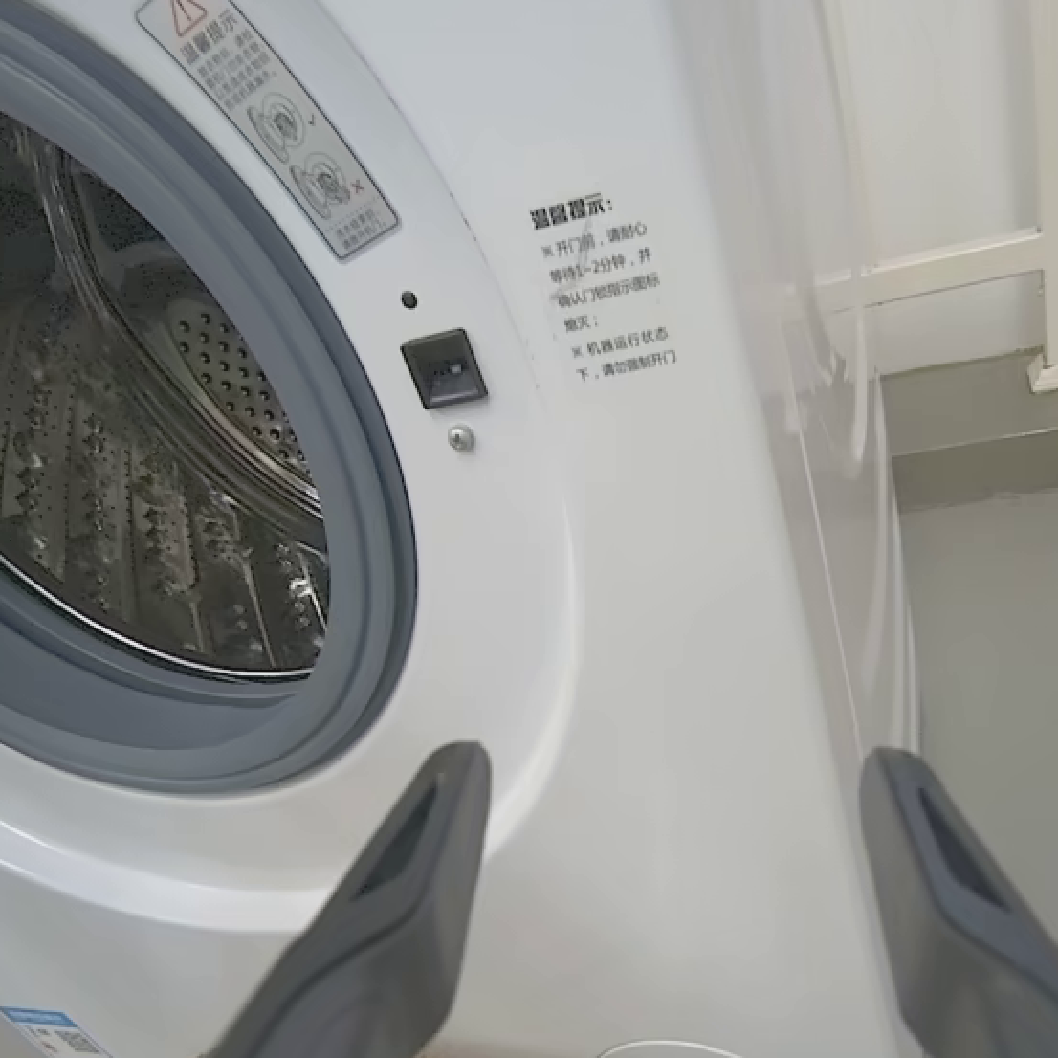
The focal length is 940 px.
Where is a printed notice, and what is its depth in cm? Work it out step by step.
Position in the image: (599, 263)
Edge pixels: (584, 193), (625, 378)
Size in pixels = √((625 − 584)² + (378 − 193)²) = 189 px
Actual size ≈ 4.6 cm
Depth = focal length × actual size / size in pixels = 940 × 4.6 / 189 = 22.9 cm
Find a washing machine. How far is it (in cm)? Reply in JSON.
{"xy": [140, 320], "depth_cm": 66.6}
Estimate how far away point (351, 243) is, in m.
0.263
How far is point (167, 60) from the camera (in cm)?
24.2
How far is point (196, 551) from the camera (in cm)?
66.8
